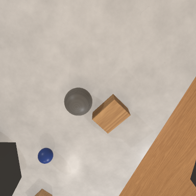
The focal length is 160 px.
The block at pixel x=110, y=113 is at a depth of 14.6 in.
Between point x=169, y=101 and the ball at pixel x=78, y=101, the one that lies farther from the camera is point x=169, y=101.
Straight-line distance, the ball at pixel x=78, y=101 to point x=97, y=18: 7.3 in.
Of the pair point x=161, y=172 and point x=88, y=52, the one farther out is point x=161, y=172.
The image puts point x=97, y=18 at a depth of 13.3 in.
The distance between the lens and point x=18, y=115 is 16.6 in.
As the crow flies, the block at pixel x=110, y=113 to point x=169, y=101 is 6.2 in.
